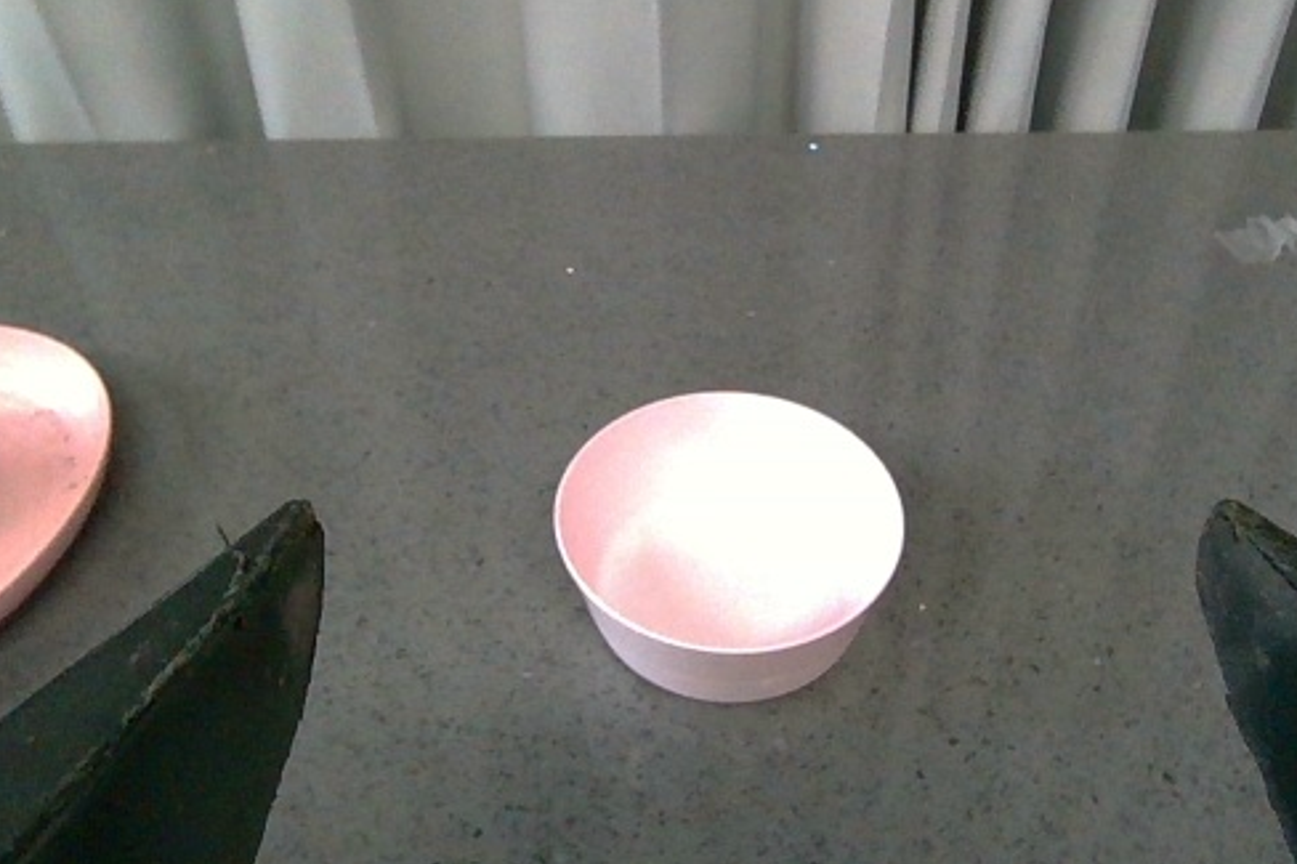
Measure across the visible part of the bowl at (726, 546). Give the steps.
Actual span ≈ 11.9 cm
Edges: (667, 399), (809, 682)
Span in the image = sqrt((809 - 667)^2 + (682 - 399)^2) = 317 px
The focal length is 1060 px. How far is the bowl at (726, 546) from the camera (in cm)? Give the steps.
Distance = focal length * actual span / span in the image = 1060 * 11.9 / 317 = 39.8 cm
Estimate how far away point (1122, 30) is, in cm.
65.7
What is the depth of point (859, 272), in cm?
57.5
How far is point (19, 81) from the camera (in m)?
0.696
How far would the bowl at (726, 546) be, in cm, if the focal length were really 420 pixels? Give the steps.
Distance = focal length * actual span / span in the image = 420 * 11.9 / 317 = 15.8 cm
